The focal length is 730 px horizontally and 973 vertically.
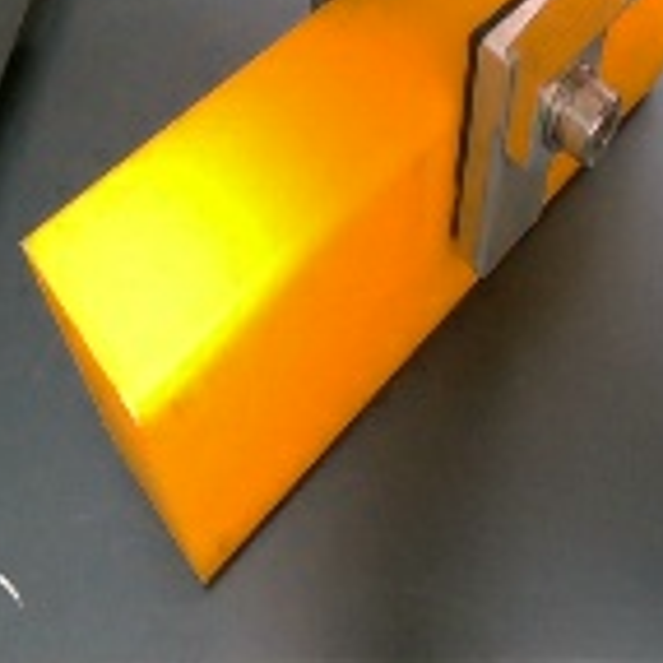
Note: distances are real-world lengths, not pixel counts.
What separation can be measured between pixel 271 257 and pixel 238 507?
43 millimetres

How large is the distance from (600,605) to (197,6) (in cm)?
16.4

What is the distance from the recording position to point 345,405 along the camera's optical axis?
15.0cm

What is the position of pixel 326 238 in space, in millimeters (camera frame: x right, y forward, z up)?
(-1, 117, 11)

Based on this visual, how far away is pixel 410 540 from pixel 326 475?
0.019 m

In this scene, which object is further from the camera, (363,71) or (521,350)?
(521,350)

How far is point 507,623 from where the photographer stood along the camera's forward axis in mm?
131

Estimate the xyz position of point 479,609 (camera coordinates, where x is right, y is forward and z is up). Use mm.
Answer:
(27, 133, -38)

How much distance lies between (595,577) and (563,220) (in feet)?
0.220

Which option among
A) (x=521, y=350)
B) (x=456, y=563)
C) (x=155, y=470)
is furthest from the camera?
(x=521, y=350)

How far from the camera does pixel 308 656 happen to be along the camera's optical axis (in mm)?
131

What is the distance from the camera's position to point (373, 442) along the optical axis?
14.9 centimetres

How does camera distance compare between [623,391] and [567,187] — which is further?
[567,187]

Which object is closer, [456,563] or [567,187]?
[456,563]

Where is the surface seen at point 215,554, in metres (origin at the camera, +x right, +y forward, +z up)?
(-0.021, 0.135, -0.031)

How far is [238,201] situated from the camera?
0.391 feet

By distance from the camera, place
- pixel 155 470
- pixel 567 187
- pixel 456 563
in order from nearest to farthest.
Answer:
pixel 155 470 < pixel 456 563 < pixel 567 187

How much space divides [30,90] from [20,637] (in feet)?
0.378

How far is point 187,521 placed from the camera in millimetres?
128

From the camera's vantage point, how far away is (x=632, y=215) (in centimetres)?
17.2

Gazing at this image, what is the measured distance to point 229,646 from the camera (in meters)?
0.133

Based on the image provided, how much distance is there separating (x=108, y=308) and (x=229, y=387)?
0.067 feet

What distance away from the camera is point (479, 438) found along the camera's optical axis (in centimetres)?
14.8
